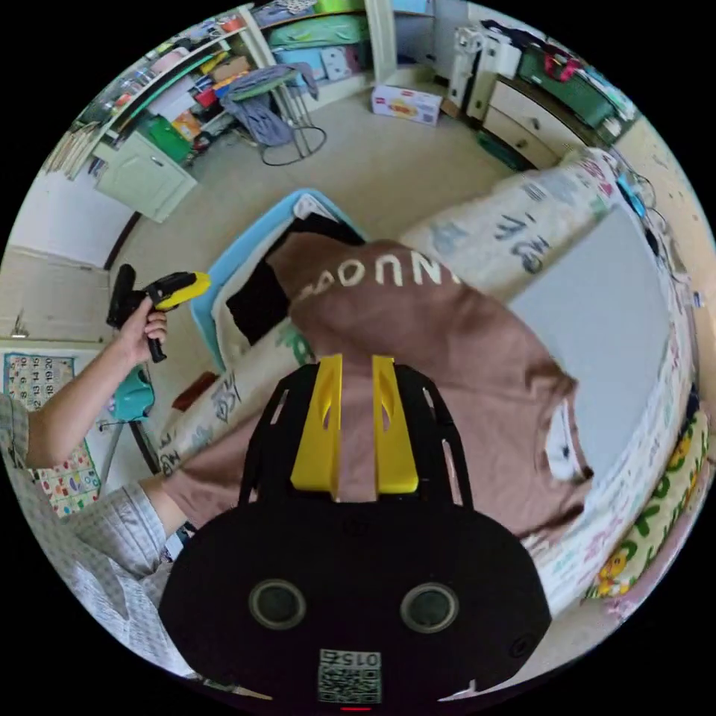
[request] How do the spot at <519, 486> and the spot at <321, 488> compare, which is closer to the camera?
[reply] spot at <321, 488>
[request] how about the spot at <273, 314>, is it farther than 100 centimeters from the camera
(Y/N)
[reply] N
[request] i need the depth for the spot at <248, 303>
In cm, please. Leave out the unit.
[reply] 52.8
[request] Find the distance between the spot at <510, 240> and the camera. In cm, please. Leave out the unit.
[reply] 24.8
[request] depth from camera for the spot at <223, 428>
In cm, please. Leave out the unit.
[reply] 31.9
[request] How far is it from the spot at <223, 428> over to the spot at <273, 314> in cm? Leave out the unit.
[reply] 31.4
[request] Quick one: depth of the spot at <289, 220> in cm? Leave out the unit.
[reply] 50.5
